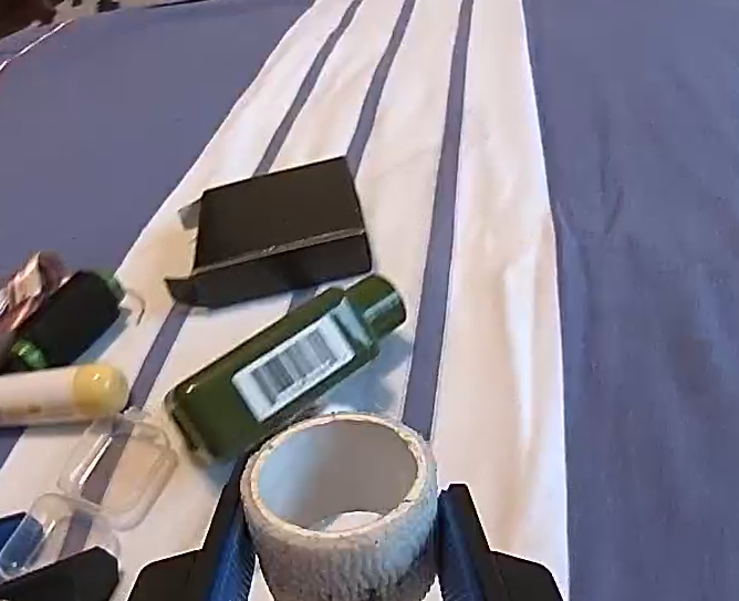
Are the camera and the surface at <665, 255> separated by more than 10 cm?
Answer: Yes.
How far away does the surface at <714, 292> sit from the point where this was shot?
Answer: 23.0 cm.
Check the photo: how much farther is the surface at <185, 351> than the surface at <394, 541>?
Answer: 15.7 cm.
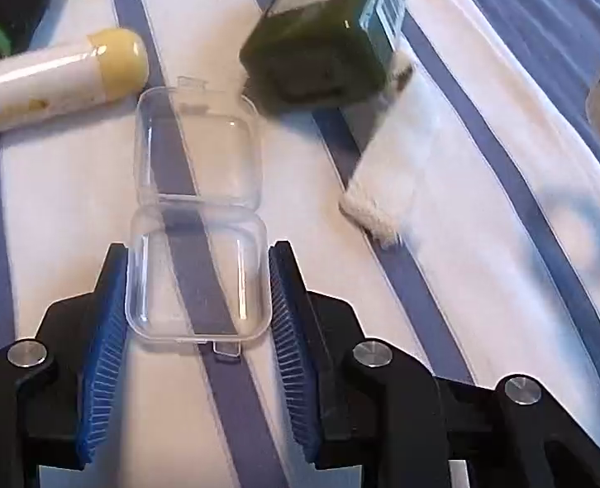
Are the camera and the surface at <257, 432> separated by more than 30 cm?
Answer: No.
How far away does the surface at <385, 359> sit from the point where this was shot?
Answer: 8.4 cm.
Check the photo: how much farther is the surface at <528, 261> than the surface at <426, 380>?
Answer: 6.5 cm.
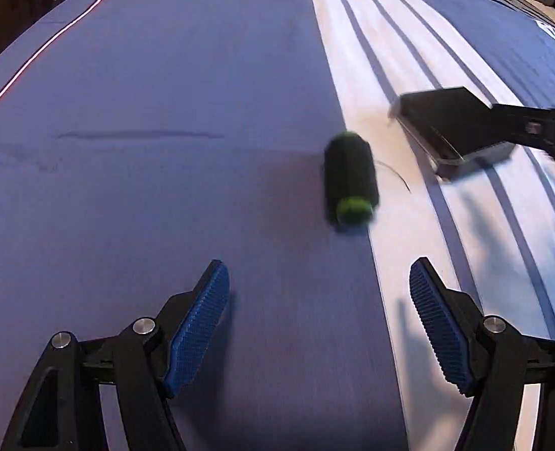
Are the camera and the surface at <244, 315> separated by more than 17 cm?
Answer: No.
How far away does the surface at <525, 152> sit from the point where this was shot?
Answer: 18.6 cm.
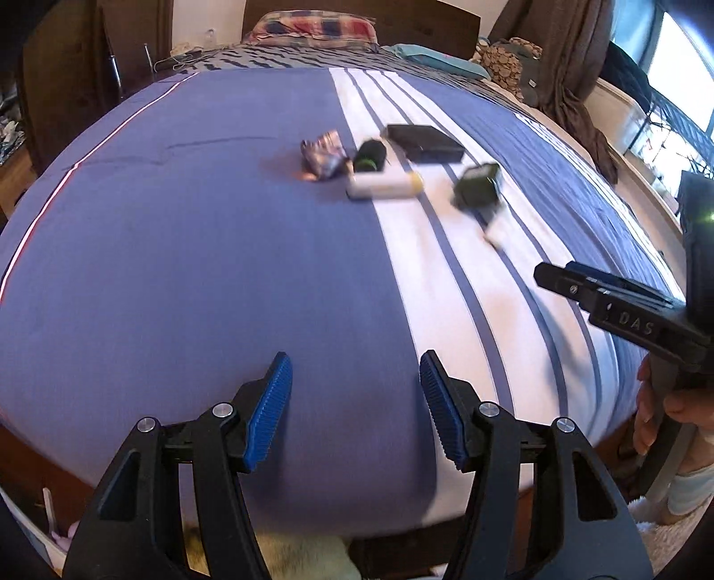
Are the camera and the surface at <354, 255> separated by more than 30 cm?
Answer: No.
How far away does the surface at <520, 139> sit from the point where this was shot?
Answer: 46.6 cm.
